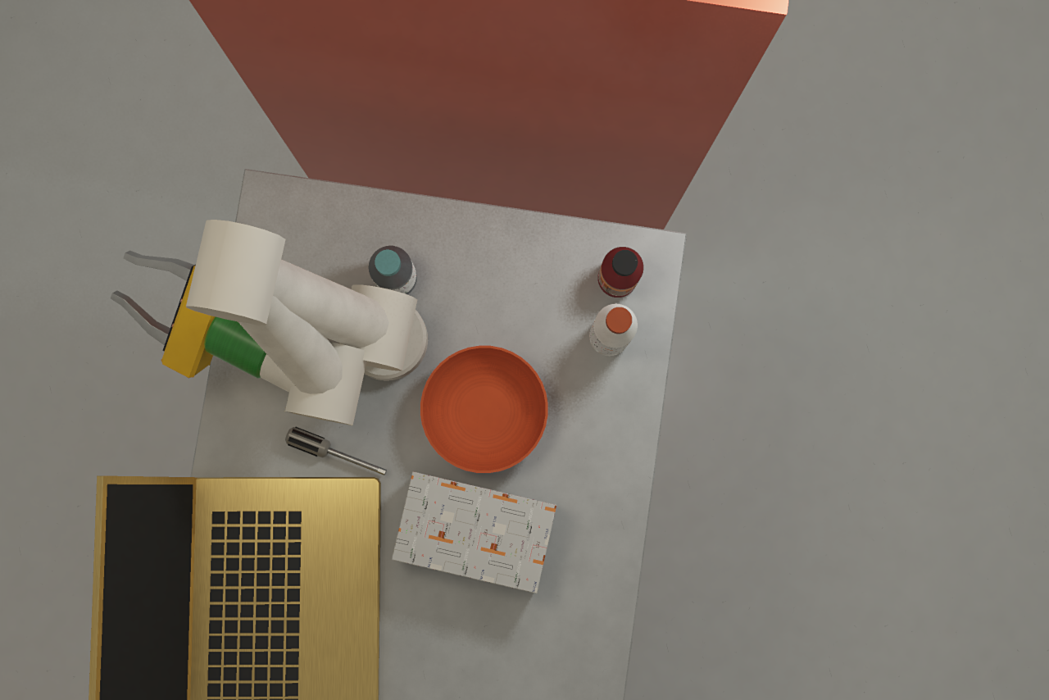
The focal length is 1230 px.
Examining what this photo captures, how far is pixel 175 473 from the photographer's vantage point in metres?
2.460

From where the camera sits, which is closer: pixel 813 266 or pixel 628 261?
pixel 628 261

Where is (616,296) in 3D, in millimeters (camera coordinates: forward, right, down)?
(1562, 117, -68)

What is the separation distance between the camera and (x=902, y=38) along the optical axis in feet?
8.435

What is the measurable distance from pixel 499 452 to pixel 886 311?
1.257 m

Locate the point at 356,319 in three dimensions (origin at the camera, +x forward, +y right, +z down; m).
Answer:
(1.352, -0.185, -0.034)

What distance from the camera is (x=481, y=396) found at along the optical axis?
1.554 metres

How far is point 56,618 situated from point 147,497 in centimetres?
118.2

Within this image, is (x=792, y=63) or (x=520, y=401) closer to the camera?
(x=520, y=401)

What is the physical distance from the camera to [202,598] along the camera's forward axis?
1.516 m

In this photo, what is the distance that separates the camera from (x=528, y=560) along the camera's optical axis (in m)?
1.470

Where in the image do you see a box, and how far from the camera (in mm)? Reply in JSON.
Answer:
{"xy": [474, 532], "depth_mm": 1474}

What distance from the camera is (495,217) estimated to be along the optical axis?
62.35 inches

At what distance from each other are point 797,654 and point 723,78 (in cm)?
147.6

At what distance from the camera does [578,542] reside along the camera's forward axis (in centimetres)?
153.8

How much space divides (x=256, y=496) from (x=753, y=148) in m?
1.428

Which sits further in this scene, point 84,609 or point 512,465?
point 84,609

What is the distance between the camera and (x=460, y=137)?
167.1cm
